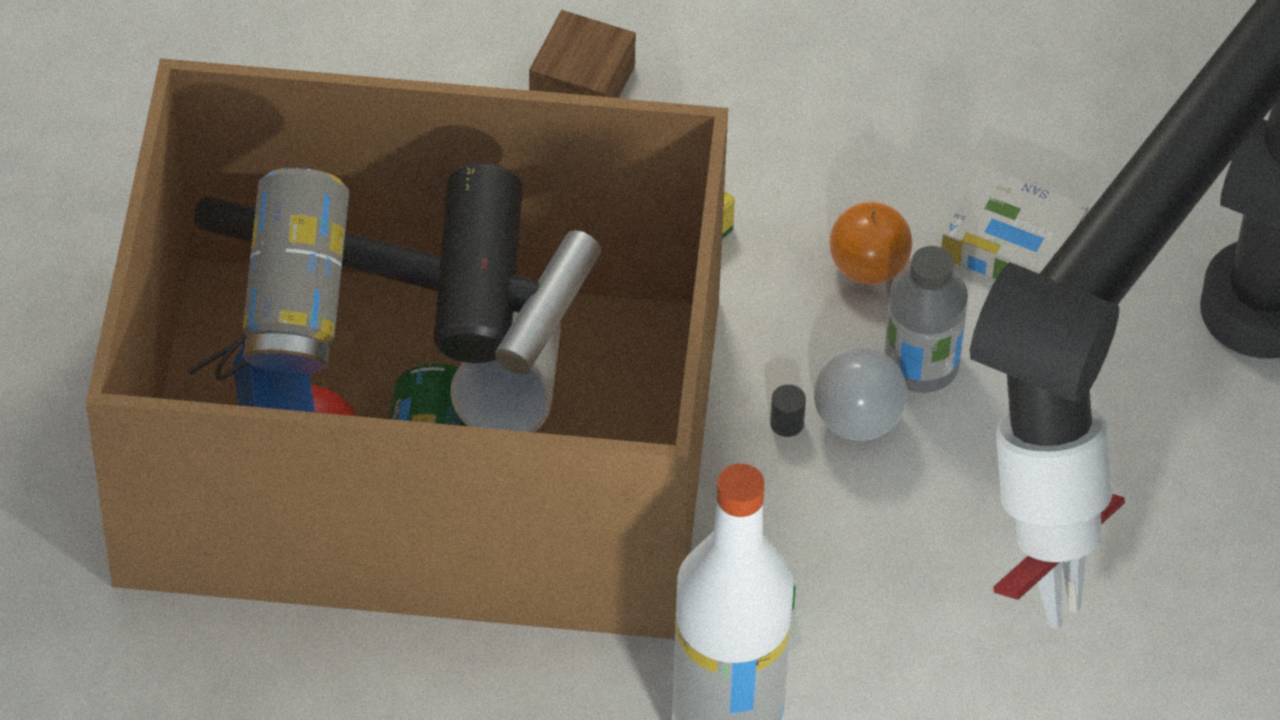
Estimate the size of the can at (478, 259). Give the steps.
Physical size ~ 14.1 cm
Endpoints: (470, 362), (487, 163)
Apparent size = sqrt((487 - 470)**2 + (362 - 163)**2) = 200 px
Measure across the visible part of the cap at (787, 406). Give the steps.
Physical size ~ 3.8 cm
Endpoints: (786, 436), (789, 384)
Apparent size = sqrt((789 - 786)**2 + (436 - 384)**2) = 52 px
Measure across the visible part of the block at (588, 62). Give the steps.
Physical size ~ 7.1 cm
Endpoints: (540, 48), (630, 75)
Apparent size = sqrt((630 - 540)**2 + (75 - 48)**2) = 94 px
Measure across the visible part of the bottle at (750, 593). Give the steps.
Physical size ~ 7.5 cm
Endpoints: (677, 590), (792, 595)
Apparent size = sqrt((792 - 677)**2 + (595 - 590)**2) = 115 px
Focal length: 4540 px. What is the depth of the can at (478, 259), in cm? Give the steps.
Depth = focal length * physical size / apparent size = 4540 * 14.1 / 200 = 320.1 cm
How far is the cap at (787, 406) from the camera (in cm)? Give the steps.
Depth = focal length * physical size / apparent size = 4540 * 3.8 / 52 = 331.8 cm
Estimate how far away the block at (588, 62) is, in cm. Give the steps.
Depth = focal length * physical size / apparent size = 4540 * 7.1 / 94 = 342.9 cm
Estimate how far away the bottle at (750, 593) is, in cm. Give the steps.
Depth = focal length * physical size / apparent size = 4540 * 7.5 / 115 = 296.1 cm
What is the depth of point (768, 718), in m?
3.042
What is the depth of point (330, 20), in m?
3.490
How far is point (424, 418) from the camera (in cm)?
317.6
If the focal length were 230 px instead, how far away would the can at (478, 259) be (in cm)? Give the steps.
Depth = focal length * physical size / apparent size = 230 * 14.1 / 200 = 16.2 cm
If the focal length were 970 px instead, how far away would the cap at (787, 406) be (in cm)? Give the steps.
Depth = focal length * physical size / apparent size = 970 * 3.8 / 52 = 70.9 cm
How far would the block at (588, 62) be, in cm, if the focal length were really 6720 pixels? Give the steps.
Depth = focal length * physical size / apparent size = 6720 * 7.1 / 94 = 507.6 cm
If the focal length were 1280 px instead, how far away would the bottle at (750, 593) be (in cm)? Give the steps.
Depth = focal length * physical size / apparent size = 1280 * 7.5 / 115 = 83.5 cm
